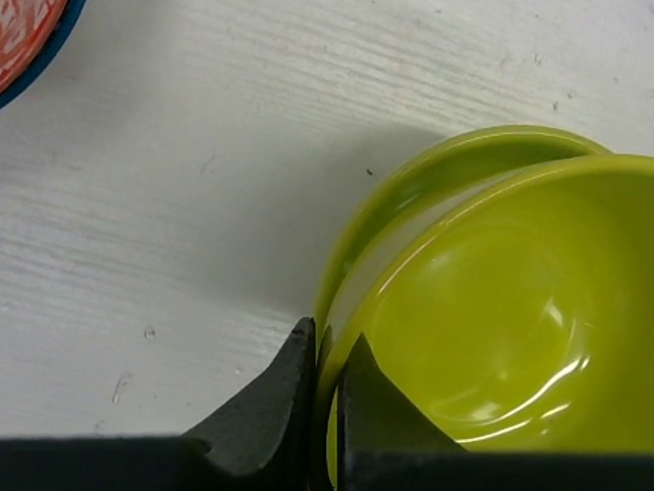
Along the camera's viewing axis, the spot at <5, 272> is 0.20 m out.
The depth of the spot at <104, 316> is 0.21 m.
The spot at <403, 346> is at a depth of 0.17 m.
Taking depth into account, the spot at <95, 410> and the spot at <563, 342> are 0.16 m apart.
